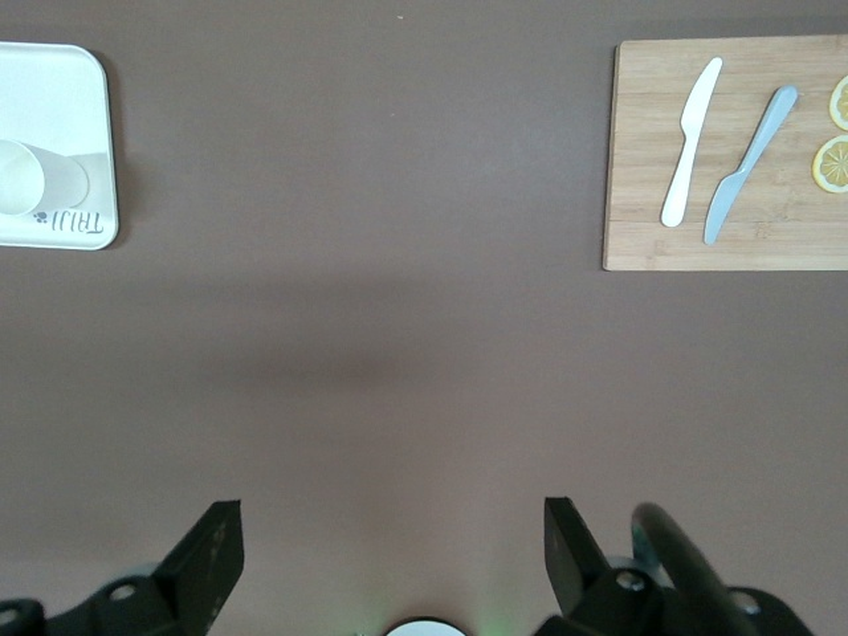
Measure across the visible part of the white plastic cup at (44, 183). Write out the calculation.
Physical size ~ 6.2 cm
Opposite edges: (44, 150), (44, 211)
Size in pixels = 211 - 150 = 61 px
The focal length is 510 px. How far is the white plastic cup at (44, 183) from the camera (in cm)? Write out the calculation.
Depth = focal length * physical size / size in pixels = 510 * 6.2 / 61 = 51.8 cm
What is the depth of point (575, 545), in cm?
11.9
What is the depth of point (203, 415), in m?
0.64
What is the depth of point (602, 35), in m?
0.54
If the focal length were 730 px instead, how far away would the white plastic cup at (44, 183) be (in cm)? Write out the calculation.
Depth = focal length * physical size / size in pixels = 730 * 6.2 / 61 = 74.2 cm
